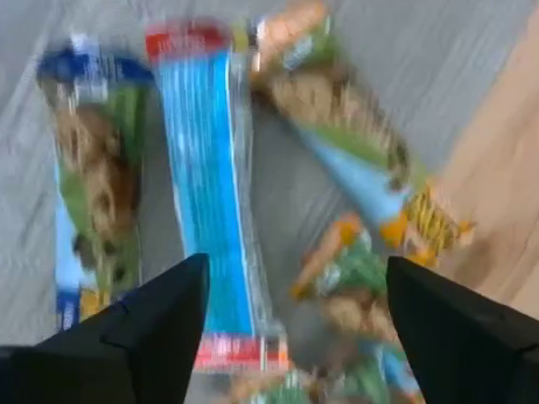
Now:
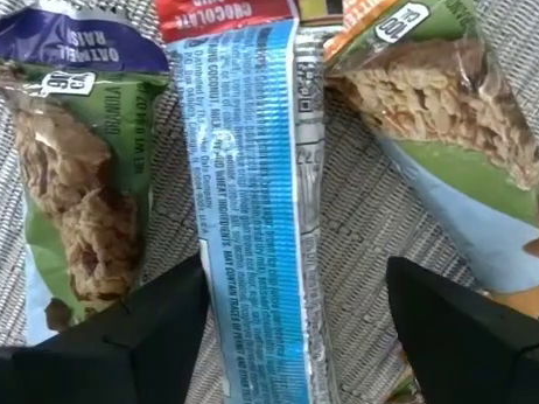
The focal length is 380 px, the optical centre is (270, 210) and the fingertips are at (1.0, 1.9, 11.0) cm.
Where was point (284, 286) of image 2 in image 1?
[228, 213]
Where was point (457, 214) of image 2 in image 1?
[341, 169]
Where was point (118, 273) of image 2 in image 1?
[124, 212]
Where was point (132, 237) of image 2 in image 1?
[132, 191]
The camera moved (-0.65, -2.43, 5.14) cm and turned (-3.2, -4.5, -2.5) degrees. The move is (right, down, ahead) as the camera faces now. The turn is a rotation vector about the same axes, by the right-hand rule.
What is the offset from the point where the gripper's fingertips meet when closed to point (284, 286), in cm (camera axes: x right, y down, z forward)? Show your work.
In image 1: (228, 213)
Lens distortion: small
Corrected for the turn = (228, 213) rotated by (3.2, 4.5, 2.5) degrees = (258, 191)
Shift in y = 191 - 286 = -95 px
Pixels from centre = 191 - 210 = -19 px
Depth = (focal length * move down - pixels from centre * move ahead) / shift = (380 * (-2.43) - (-19) * 5.14) / (-95) = (-923.4 - (-97.66)) / (-95) = -825.74 / (-95) = 8.7 cm
Right of the camera = (x - centre x) * depth / focal length = (284 - 270) * 8.7 / 380 = 0.3 cm
Down from the camera = (y - centre y) * depth / focal length = (286 - 210) * 8.7 / 380 = 1.7 cm
From the fingertips = (right, down, depth) - fingertips = (0.3, 1.7, 8.7) - (1.0, 1.9, 11.0) = (-0.7, -0.2, -2.3) cm
Between the fingers? yes
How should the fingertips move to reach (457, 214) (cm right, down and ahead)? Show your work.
In image 1: (341, 169)
Lens distortion: small
Corrected for the turn = (341, 169) rotated by (3.2, 4.5, 2.5) degrees = (375, 150)
Shift in x = 375 - 457 = -82 px
Pixels from centre = 375 - 270 = 105 px
Depth = (focal length * move right - pixels from centre * move ahead) / shift = (380 * (-0.65) - 105 * 5.14) / (-82) = (-247 - 539.7) / (-82) = -786.7 / (-82) = 9.6 cm
Right of the camera = (x - centre x) * depth / focal length = (457 - 270) * 9.6 / 380 = 4.7 cm
Down from the camera = (y - centre y) * depth / focal length = (214 - 210) * 9.6 / 380 = 0.1 cm
From the fingertips = (right, down, depth) - fingertips = (4.7, 0.1, 9.6) - (1.0, 1.9, 11.0) = (3.7, -1.8, -1.4) cm
Between the fingers? no
